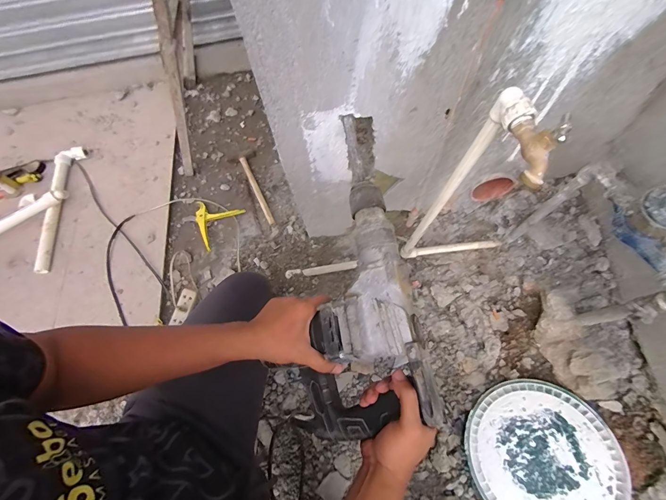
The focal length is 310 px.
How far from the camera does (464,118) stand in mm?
571

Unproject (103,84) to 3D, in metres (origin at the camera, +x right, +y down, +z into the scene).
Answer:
(-0.954, -0.689, 1.287)

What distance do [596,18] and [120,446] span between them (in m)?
0.79

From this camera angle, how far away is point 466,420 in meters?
0.71

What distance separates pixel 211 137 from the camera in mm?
1165

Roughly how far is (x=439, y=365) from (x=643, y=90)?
27.19 inches

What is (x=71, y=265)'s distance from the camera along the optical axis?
94.2 cm

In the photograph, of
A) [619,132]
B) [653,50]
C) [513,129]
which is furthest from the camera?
[619,132]

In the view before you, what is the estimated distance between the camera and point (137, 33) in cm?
115.6

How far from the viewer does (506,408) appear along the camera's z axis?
703 mm

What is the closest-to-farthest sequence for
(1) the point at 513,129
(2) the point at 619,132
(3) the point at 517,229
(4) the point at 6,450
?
1. (4) the point at 6,450
2. (1) the point at 513,129
3. (2) the point at 619,132
4. (3) the point at 517,229

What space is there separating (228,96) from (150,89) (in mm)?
335

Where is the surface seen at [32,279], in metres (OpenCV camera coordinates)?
(-0.902, 0.088, 0.928)

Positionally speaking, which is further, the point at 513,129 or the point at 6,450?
the point at 513,129

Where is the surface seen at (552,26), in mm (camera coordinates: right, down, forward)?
(306, -312, 431)

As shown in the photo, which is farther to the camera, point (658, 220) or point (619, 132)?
point (619, 132)

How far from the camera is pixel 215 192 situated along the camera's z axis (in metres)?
1.05

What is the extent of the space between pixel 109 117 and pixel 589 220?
5.292 feet

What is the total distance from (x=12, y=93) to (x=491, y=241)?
188.1 centimetres

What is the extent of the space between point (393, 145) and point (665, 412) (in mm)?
746

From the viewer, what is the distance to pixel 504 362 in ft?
2.50

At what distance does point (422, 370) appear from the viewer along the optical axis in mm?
369

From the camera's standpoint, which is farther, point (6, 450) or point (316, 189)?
point (316, 189)
